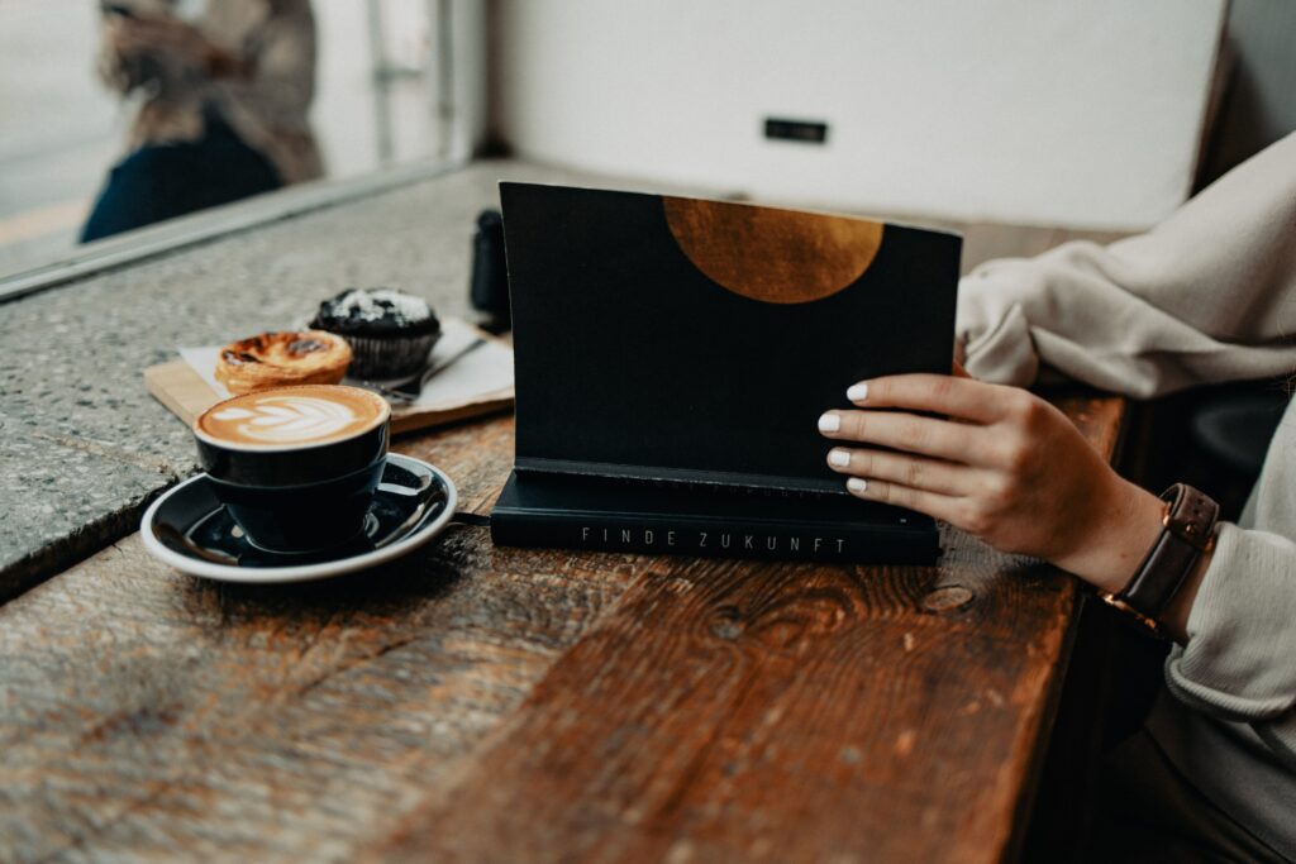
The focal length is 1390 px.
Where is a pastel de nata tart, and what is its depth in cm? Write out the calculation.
Location: (282, 361)
Edge pixels: (217, 368), (349, 353)
Span in the image = √((349 - 217)² + (368 - 353)²) = 133 px
True span ≈ 7.7 cm
Distance = focal length · true span / span in the image = 1390 · 7.7 / 133 = 80.5 cm
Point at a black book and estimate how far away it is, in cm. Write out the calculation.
Location: (705, 370)
Edge pixels: (519, 385), (951, 354)
Span in the image = √((951 - 519)² + (385 - 354)²) = 433 px
True span ≈ 21.2 cm
Distance = focal length · true span / span in the image = 1390 · 21.2 / 433 = 68.1 cm
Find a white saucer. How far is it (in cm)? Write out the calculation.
Location: (236, 559)
Edge pixels: (146, 547), (453, 510)
Span in the image = √((453 - 146)² + (547 - 510)²) = 309 px
True span ≈ 15.0 cm
Distance = focal length · true span / span in the image = 1390 · 15.0 / 309 = 67.5 cm
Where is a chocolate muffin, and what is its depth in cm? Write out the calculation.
Location: (381, 330)
Edge pixels: (319, 310), (430, 347)
Span in the image = √((430 - 319)² + (347 - 310)²) = 117 px
True span ≈ 7.4 cm
Distance = focal length · true span / span in the image = 1390 · 7.4 / 117 = 87.9 cm
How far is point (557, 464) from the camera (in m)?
0.72
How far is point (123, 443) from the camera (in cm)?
80.8
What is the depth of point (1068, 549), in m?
0.68
